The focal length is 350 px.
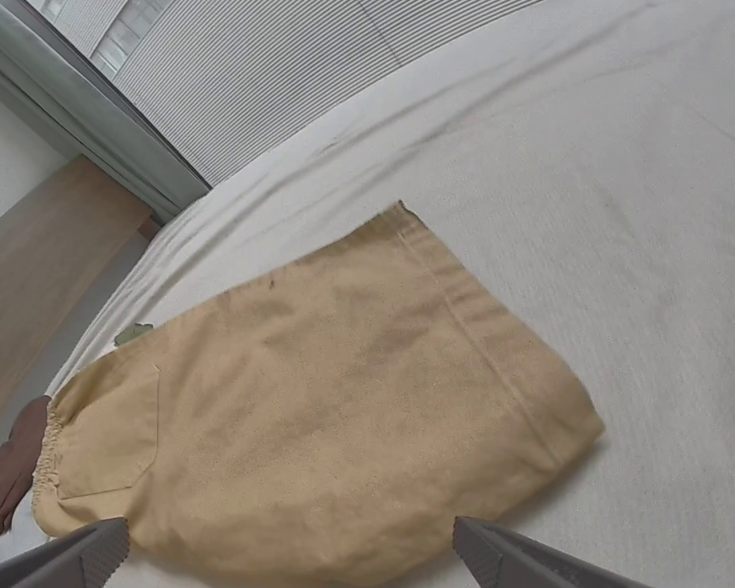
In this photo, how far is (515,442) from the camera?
0.385ft

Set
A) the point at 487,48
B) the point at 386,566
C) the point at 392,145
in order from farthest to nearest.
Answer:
the point at 487,48, the point at 392,145, the point at 386,566

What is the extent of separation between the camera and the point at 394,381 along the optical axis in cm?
17.4

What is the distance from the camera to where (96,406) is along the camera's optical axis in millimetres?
275

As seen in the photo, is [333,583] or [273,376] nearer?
[333,583]

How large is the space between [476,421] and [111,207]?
144.3 cm

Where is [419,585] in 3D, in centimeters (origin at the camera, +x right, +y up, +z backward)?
(2.5, -10.5, -10.4)

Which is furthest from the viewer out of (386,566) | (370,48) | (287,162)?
(370,48)

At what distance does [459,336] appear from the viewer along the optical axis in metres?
0.175

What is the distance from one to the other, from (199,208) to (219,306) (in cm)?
89.4

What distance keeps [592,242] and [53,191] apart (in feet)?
4.770

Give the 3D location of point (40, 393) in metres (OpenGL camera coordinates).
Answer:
(-0.936, -0.261, -0.704)

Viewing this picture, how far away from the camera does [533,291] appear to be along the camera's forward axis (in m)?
0.179

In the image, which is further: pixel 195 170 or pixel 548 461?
pixel 195 170

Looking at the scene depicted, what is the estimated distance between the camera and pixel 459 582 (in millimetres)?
100

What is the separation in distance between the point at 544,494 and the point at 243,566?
0.136 metres

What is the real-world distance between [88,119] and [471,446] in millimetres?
1460

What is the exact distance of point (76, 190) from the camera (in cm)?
99.5

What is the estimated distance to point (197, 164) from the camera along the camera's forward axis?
125.3 centimetres

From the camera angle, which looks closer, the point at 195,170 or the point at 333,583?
the point at 333,583

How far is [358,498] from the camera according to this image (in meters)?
0.125

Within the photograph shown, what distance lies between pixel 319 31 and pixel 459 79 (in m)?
0.710

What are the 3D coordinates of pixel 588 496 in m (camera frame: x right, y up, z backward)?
(0.079, -0.064, -0.101)
